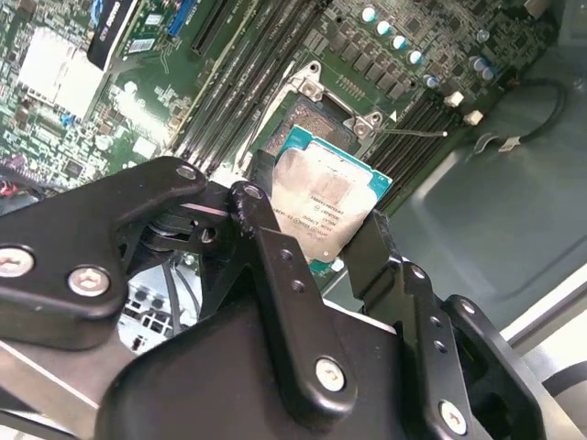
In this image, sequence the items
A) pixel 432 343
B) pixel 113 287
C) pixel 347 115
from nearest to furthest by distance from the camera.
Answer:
1. pixel 113 287
2. pixel 432 343
3. pixel 347 115

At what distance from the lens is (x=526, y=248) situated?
181 millimetres

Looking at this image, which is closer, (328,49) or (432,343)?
(432,343)

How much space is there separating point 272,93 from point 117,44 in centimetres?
10.5

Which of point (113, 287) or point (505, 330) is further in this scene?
point (505, 330)

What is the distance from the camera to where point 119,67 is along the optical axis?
7.70 inches

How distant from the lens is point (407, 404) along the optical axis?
0.072 m

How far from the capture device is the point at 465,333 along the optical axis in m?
0.107

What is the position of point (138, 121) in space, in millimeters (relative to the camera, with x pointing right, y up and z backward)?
(-109, 68, -257)

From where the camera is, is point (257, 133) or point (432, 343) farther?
point (257, 133)

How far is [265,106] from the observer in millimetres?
254

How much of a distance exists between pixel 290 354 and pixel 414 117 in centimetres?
23.5

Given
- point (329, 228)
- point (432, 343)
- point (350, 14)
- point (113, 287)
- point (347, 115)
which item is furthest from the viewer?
point (347, 115)

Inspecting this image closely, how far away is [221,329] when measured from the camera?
0.229 ft

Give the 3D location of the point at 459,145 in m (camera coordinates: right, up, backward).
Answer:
(0.125, 0.054, -0.271)

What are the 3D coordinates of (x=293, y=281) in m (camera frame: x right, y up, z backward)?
(0.000, -0.014, -0.080)

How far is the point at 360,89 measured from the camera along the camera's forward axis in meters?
0.252

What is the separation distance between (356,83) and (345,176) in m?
0.134

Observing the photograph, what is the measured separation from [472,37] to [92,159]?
0.922 ft

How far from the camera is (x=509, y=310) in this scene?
0.165 m

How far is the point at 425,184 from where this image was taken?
0.932 feet

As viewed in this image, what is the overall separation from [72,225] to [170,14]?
18.2cm

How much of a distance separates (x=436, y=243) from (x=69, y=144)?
268 millimetres
